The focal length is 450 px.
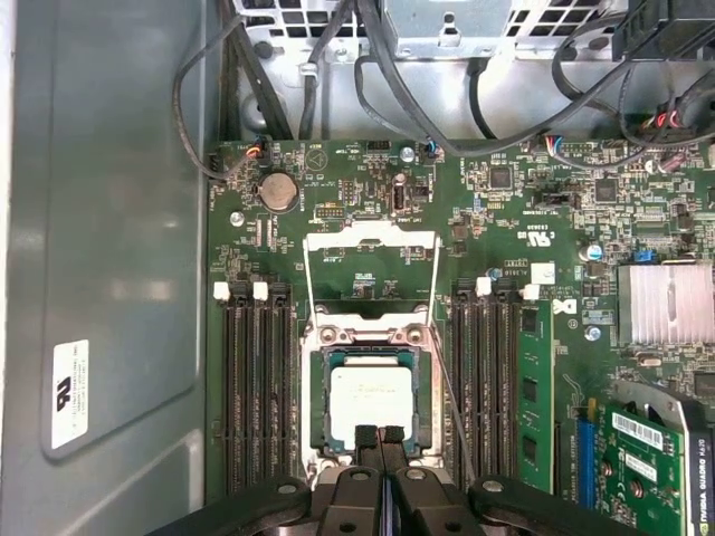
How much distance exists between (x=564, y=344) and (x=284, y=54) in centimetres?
23.4

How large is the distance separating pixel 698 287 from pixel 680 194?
0.172ft

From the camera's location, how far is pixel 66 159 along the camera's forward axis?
13.0cm

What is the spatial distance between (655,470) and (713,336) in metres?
0.094

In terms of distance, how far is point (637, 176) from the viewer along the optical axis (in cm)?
24.4

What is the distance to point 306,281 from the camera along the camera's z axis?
0.800 ft

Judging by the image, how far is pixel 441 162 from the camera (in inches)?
9.69

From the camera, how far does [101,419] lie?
5.90 inches

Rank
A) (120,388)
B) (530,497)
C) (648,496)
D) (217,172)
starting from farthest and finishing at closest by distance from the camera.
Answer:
(217,172), (648,496), (120,388), (530,497)

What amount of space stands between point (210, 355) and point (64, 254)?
12.3cm

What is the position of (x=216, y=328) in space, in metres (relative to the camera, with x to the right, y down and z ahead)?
(-0.076, 0.031, 0.243)

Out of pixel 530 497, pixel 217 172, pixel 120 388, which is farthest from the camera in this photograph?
pixel 217 172

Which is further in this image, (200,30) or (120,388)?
(200,30)

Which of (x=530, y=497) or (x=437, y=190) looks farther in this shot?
(x=437, y=190)

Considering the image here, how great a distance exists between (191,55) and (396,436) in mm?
211

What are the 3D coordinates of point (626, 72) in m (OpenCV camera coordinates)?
(0.145, -0.108, 0.234)

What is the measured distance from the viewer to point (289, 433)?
23.8cm

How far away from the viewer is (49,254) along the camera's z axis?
124 mm

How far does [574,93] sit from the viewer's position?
0.764 feet

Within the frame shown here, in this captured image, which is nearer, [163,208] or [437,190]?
[163,208]

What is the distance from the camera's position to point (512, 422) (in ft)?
0.772

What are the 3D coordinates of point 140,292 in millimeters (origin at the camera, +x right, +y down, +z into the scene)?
(-86, 8, 178)

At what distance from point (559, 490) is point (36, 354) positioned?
0.248 metres
